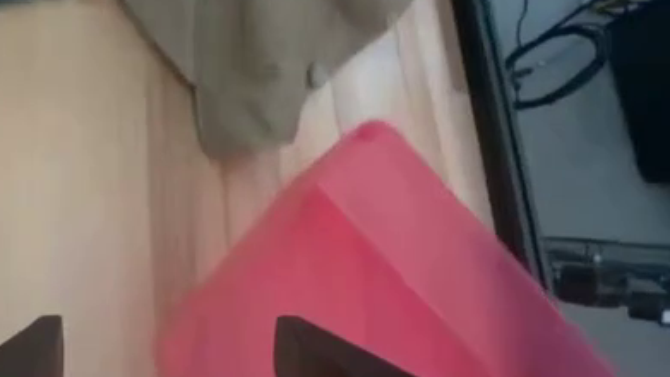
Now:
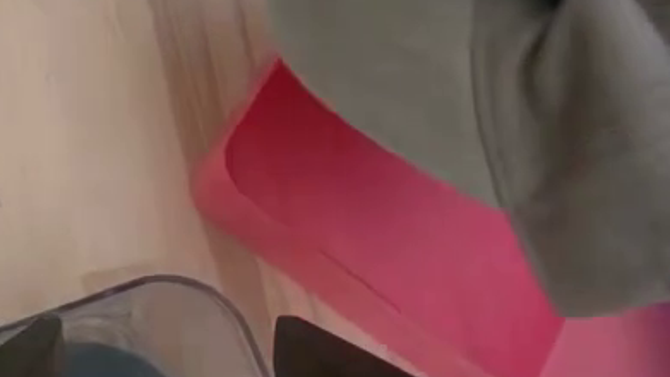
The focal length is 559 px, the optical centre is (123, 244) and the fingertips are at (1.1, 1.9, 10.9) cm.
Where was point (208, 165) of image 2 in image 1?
[174, 322]
